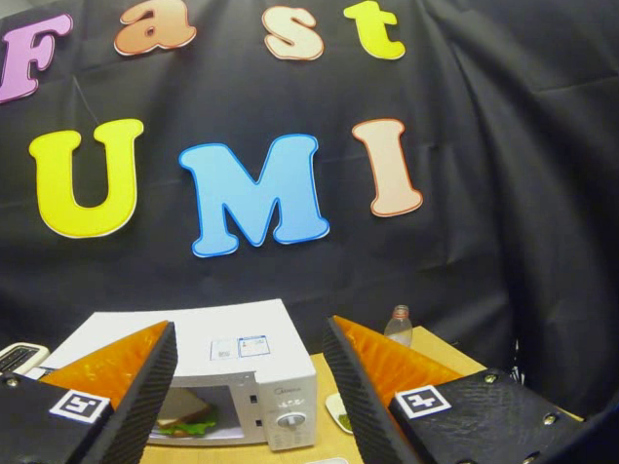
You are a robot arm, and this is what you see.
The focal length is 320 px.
1. How far back from the lens is the bottle at (x=400, y=322)? Report lengths in cm. Digits only.
61
2. camera to the surface at (x=408, y=263) distance pls
Report lengths in cm. Digits only.
88
3. Measured from the camera, is the surface at (x=287, y=261) farther than the microwave at (x=245, y=358)? Reply YES or NO.
YES
4. What distance is the surface at (x=177, y=254) from the camera at? Report lengths in cm. Digits only.
70
5. The surface at (x=313, y=381) — depth? Report lengths in cm. Digits only.
38
6. What's the spatial distance between the microwave at (x=245, y=358) and the bottle at (x=400, y=322)? Report lengths in cm. Digits only.
33
7. Estimate how far from the lens the surface at (x=411, y=89) is. Report lengths in cm. Digits only.
86
